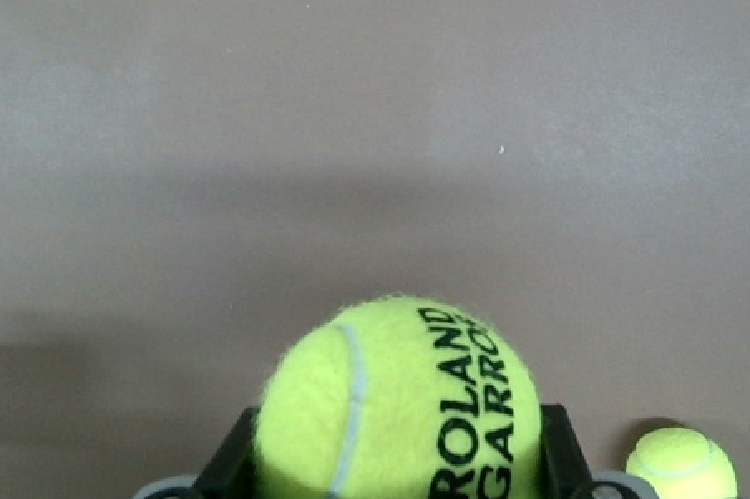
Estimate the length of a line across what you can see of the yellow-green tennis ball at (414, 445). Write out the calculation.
Physical size ~ 5.8 cm
Edge pixels: (254, 445), (538, 445)
Size in the image = 538 - 254 = 284 px
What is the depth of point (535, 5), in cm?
43.9
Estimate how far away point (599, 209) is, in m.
0.443
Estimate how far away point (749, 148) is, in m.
0.432
